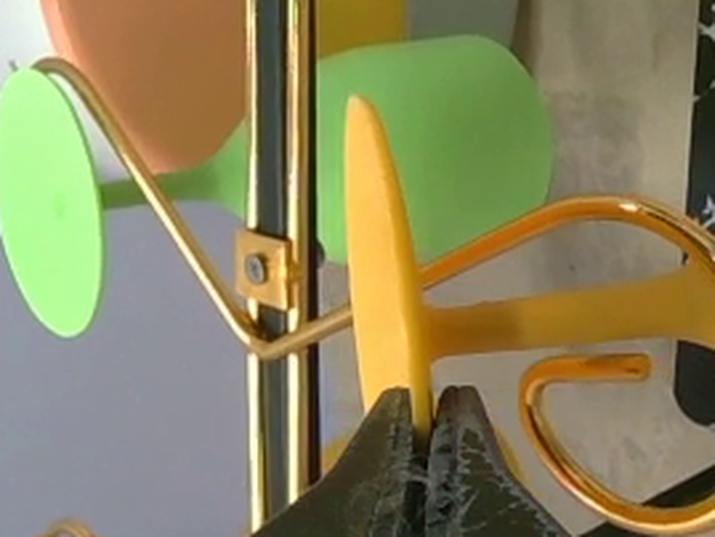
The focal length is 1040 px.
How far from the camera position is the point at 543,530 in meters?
0.093

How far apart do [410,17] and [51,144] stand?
22.0 cm

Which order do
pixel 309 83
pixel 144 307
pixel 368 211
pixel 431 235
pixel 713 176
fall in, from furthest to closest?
pixel 144 307 → pixel 713 176 → pixel 431 235 → pixel 309 83 → pixel 368 211

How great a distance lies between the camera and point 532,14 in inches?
20.76

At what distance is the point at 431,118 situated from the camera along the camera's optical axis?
13.33 inches

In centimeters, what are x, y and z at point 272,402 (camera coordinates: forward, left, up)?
(24.8, 1.9, -3.1)

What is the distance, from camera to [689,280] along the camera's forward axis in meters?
0.155

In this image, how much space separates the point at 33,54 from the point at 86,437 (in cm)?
32.1

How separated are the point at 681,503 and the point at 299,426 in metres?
0.186

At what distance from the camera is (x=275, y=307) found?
235 mm

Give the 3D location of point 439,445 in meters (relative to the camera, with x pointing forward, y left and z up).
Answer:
(0.122, -0.010, -0.021)

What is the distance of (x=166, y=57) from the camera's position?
40.2cm

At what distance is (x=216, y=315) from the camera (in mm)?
715

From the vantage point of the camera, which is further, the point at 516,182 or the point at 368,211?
the point at 516,182

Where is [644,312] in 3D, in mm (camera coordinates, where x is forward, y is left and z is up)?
(155, -44, -7)

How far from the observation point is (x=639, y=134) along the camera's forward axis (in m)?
0.488

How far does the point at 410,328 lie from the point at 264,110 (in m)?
0.102

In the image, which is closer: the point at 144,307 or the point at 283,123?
the point at 283,123

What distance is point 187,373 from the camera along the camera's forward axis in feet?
2.308

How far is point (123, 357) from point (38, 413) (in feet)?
0.199

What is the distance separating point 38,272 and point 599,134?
295 mm

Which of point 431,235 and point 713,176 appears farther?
point 713,176

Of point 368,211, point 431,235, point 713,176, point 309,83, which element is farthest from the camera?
point 713,176
